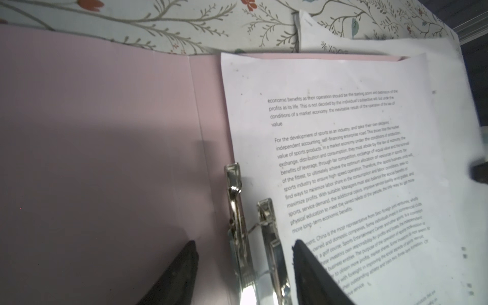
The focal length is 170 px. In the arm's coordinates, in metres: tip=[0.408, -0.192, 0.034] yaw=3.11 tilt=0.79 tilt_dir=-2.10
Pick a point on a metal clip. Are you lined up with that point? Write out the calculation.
Metal clip: pixel (235, 201)
Going straight down, the gripper lands at: (234, 245)
Error right in the picture ≈ -0.002 m
Error up in the picture ≈ 0.025 m
Picture right, in the arm's axes = (cos(yaw), sin(yaw)) = (cos(3.11), sin(3.11)) = (-1.000, 0.032)
Picture up, in the arm's axes = (-sin(yaw), cos(yaw)) = (-0.032, -1.000)
Move = error right · picture right + error up · picture up = -0.002 · (-1.000, 0.032) + 0.025 · (-0.032, -1.000) = (0.001, -0.025) m
Target = tip + move = (0.408, -0.192) + (0.001, -0.025) = (0.409, -0.217) m
Distance to move = √(0.001² + (-0.025)²) = 0.025 m
Lined up (within 0.02 m)? 0.025 ≥ 0.02, so no
